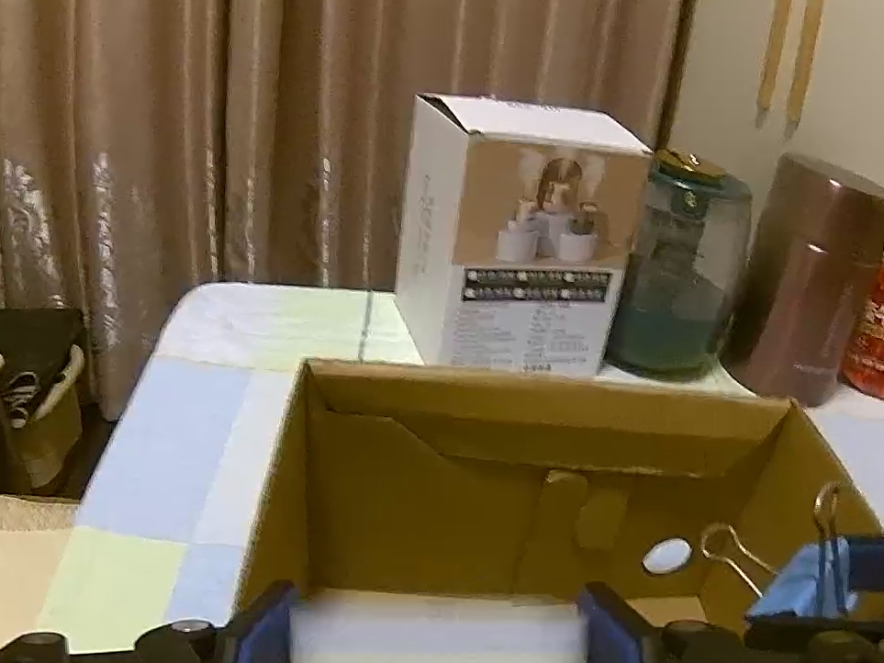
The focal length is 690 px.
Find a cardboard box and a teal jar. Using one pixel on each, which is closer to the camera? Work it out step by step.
Cardboard box: at (519, 198), depth ≈ 41.5 cm
Teal jar: at (692, 236), depth ≈ 46.1 cm
Comparison: 41.5 < 46.1
Closer to the camera: cardboard box
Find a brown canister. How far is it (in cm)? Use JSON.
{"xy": [825, 224], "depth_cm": 45.3}
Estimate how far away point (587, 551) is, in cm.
31.5
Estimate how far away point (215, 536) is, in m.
0.345
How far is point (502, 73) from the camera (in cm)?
121.8
